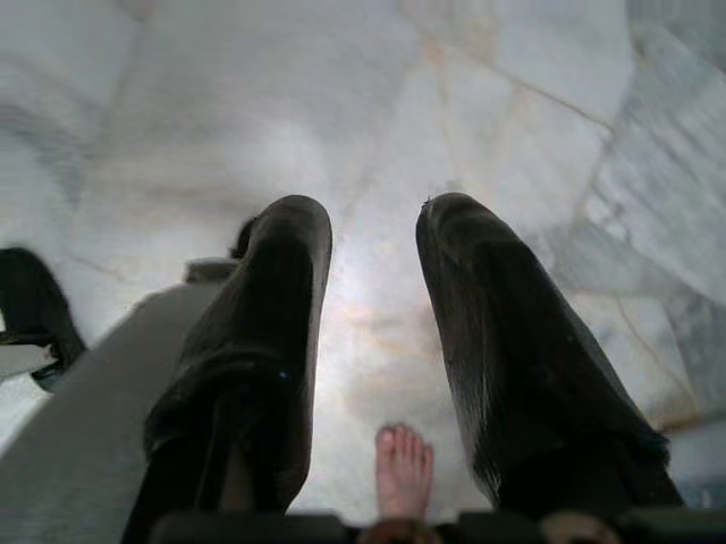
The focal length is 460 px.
Find the depth of point (430, 147). Answer: About 621 millimeters
In three-dimensional space, how far apart are point (668, 75) and point (691, 115)? Answer: About 70 millimeters
So is point (362, 149) further from the camera than 400 millimeters, would you say? (yes/no) Answer: Yes
What is the distance between point (664, 17) and point (31, 183), measured point to point? Answer: About 889 millimeters
How far into the scene is point (668, 75), counting from the camera? Answer: About 664 millimeters
Can you tell how far point (691, 115) is from the camera? Answer: About 675 millimeters
Where along the depth axis is point (545, 51), counting from the camera? Answer: About 624 millimeters
Find the distance between point (31, 183) and the camera. Answer: About 545 millimeters
